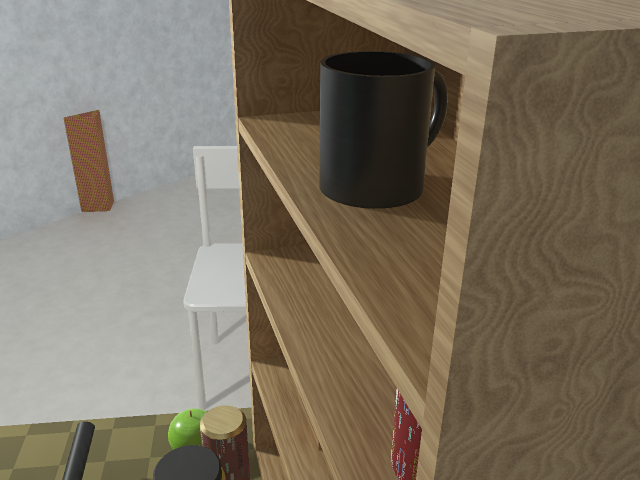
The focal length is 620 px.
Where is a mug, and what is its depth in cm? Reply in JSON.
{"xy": [377, 126], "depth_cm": 39.9}
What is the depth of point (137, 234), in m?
3.394
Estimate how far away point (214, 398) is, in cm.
227.9
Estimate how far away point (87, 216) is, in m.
3.581
